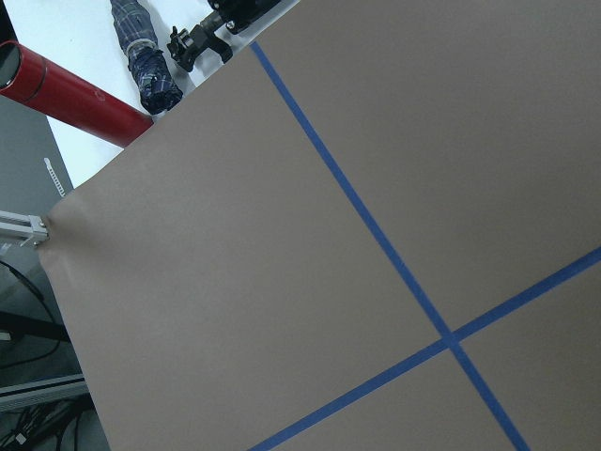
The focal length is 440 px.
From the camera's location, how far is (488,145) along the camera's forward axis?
0.407 metres

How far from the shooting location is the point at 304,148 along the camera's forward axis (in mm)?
474

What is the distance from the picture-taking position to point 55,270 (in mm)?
576

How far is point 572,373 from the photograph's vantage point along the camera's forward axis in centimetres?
35.6

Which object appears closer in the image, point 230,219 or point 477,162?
point 477,162

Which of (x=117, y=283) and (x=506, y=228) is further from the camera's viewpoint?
(x=117, y=283)

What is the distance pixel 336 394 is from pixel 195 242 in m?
0.228

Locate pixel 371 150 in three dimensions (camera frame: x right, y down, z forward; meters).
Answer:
(0.072, -0.079, 0.447)

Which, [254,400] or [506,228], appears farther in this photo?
[254,400]

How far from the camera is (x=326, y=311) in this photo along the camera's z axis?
43.8 cm

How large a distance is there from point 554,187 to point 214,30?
0.490m

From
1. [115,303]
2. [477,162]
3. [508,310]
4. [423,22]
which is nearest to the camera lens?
[508,310]

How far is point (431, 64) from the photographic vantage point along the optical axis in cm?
43.8

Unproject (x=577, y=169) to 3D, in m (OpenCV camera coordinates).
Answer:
(0.240, -0.051, 0.377)

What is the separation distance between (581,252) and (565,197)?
0.048 meters

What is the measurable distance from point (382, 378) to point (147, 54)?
555mm

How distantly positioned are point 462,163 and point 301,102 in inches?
7.29

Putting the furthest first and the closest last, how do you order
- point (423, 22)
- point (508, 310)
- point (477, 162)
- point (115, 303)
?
point (115, 303) → point (423, 22) → point (477, 162) → point (508, 310)

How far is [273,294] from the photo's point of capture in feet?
1.514

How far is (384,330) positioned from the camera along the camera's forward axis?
1.361 feet

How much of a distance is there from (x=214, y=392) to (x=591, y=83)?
0.471 metres

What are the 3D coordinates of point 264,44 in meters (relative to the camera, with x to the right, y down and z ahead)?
(-0.043, -0.215, 0.512)

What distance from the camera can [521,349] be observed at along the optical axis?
37.2cm
